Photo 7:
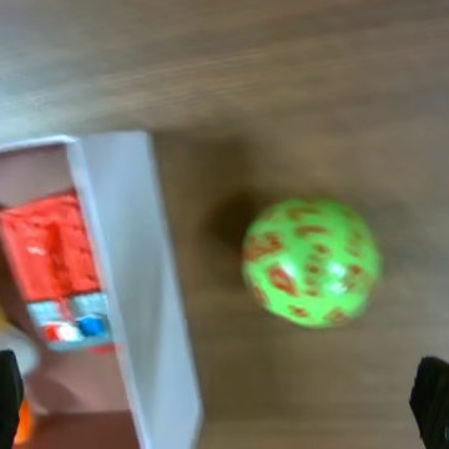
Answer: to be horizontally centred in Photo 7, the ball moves left.
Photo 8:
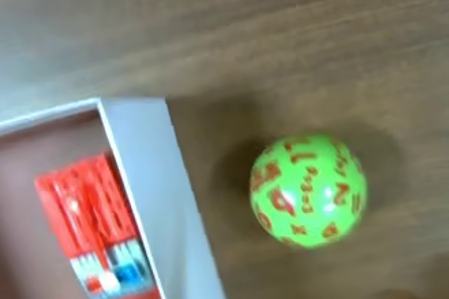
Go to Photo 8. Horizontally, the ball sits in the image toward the right.
